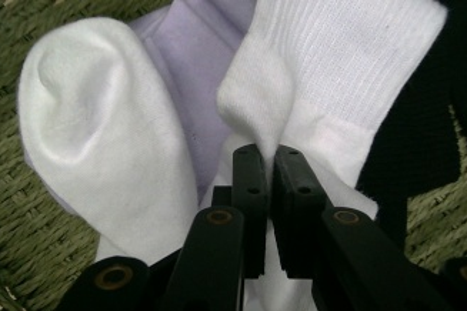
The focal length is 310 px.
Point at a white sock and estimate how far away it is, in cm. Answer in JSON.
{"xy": [106, 146], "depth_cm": 13.0}
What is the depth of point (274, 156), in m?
0.115
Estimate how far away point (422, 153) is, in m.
0.152
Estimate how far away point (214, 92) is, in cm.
14.6
